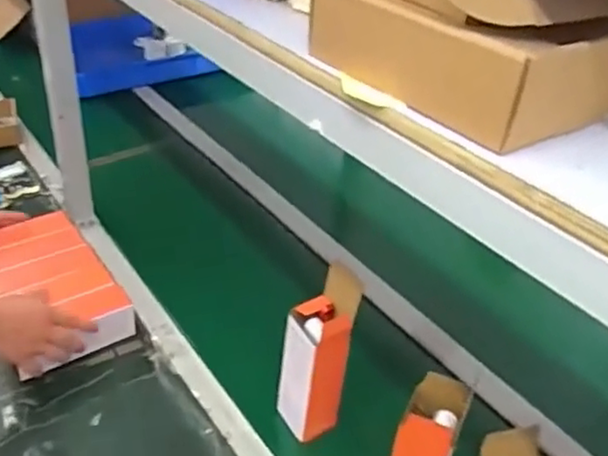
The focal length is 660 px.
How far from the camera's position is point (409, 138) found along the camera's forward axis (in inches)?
18.76

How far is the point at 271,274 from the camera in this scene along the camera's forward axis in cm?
120.0

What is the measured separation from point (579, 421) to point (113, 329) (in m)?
0.75

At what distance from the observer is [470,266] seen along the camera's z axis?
1476mm

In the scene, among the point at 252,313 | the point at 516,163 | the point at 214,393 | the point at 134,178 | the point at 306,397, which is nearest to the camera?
the point at 516,163

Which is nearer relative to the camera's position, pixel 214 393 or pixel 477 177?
pixel 477 177

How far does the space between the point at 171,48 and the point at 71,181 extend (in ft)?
2.07

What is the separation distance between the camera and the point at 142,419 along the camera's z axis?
0.91 meters

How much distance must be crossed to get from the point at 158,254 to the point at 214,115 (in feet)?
2.00

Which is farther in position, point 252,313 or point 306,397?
point 252,313

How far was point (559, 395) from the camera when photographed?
1.15 meters

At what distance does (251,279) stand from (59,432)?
43.5cm

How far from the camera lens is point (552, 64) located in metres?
0.41

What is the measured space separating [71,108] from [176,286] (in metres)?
0.48

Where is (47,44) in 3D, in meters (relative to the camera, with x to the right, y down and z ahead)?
(-0.513, -0.367, 1.253)

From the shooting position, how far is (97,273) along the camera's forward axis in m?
1.06

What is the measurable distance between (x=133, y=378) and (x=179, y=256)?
40.3 cm

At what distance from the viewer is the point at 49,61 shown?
4.307 feet

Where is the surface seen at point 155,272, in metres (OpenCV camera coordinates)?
(-0.294, 0.087, 1.295)

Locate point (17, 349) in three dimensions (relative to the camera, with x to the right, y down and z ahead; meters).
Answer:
(-0.387, 0.163, 0.882)

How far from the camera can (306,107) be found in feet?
1.86

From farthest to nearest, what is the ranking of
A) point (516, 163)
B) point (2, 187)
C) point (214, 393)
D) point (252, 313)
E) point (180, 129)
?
point (180, 129) → point (2, 187) → point (252, 313) → point (214, 393) → point (516, 163)

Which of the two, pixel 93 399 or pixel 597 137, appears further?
pixel 93 399
